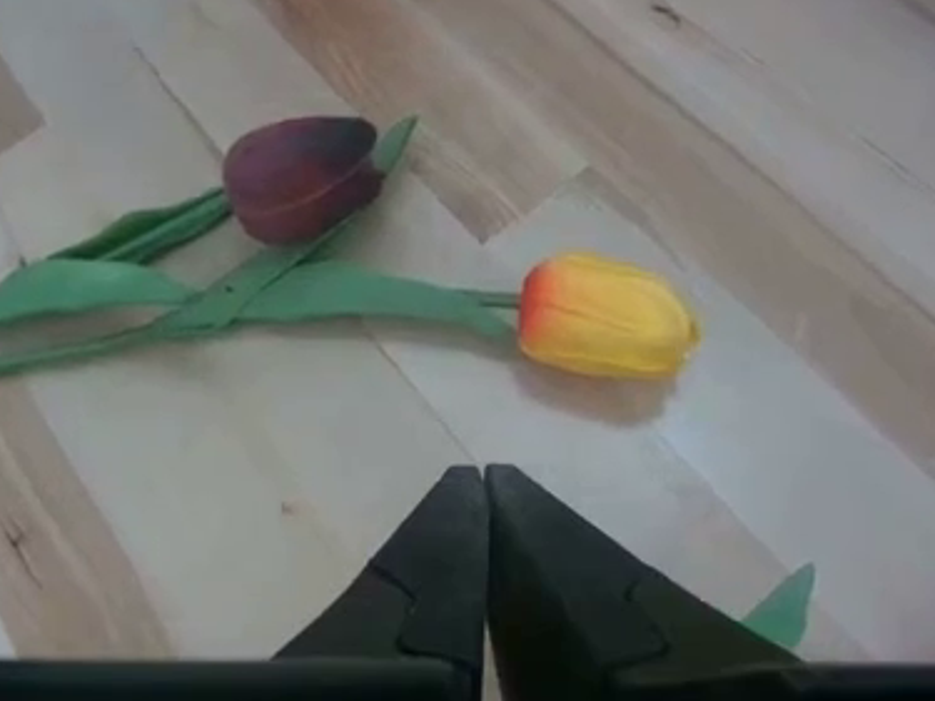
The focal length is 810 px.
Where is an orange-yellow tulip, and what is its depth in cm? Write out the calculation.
Location: (607, 318)
Endpoints: (521, 297), (697, 344)
Size in pixels = sqrt((697 - 521)^2 + (344 - 297)^2) = 182 px
Physical size ≈ 4.6 cm
Depth = focal length * physical size / size in pixels = 810 * 4.6 / 182 = 20.5 cm
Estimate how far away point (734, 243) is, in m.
0.237
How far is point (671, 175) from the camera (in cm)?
24.8
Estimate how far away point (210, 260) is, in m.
0.262
